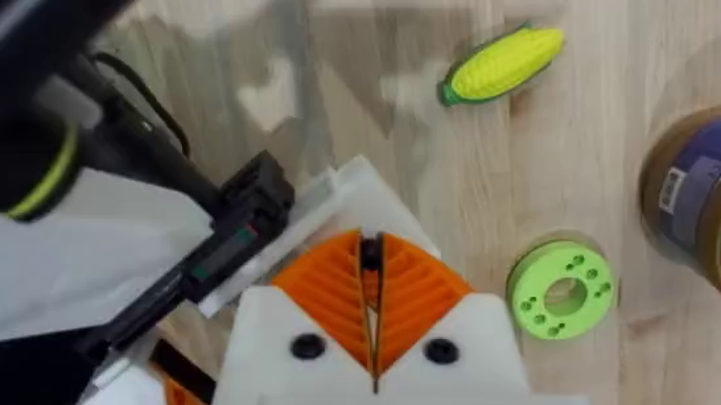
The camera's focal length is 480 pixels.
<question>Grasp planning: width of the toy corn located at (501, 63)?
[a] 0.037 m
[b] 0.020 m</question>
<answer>[a] 0.037 m</answer>
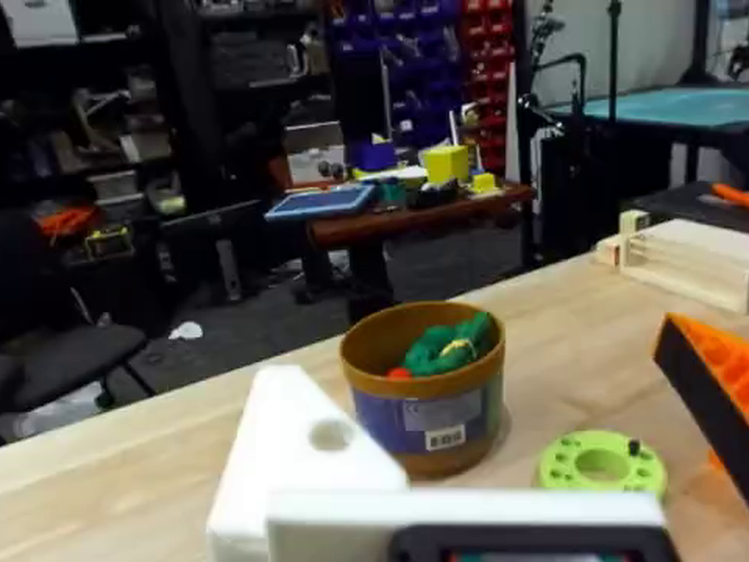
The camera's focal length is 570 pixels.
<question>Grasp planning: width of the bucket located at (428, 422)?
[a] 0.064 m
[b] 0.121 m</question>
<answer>[b] 0.121 m</answer>
